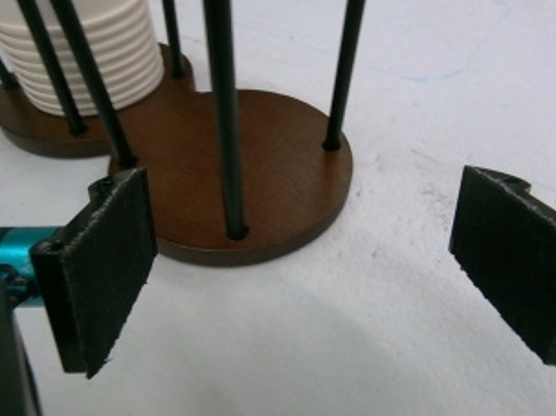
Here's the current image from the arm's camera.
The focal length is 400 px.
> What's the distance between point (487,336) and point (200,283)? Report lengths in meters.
Close to 0.100 metres.
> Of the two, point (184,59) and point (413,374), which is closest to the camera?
point (413,374)
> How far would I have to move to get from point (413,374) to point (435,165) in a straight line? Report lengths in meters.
approx 0.104 metres
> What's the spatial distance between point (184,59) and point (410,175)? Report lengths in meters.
~0.146 metres
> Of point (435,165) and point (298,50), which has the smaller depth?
The nearer one is point (435,165).
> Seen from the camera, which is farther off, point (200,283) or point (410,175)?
Point (410,175) lies farther out.
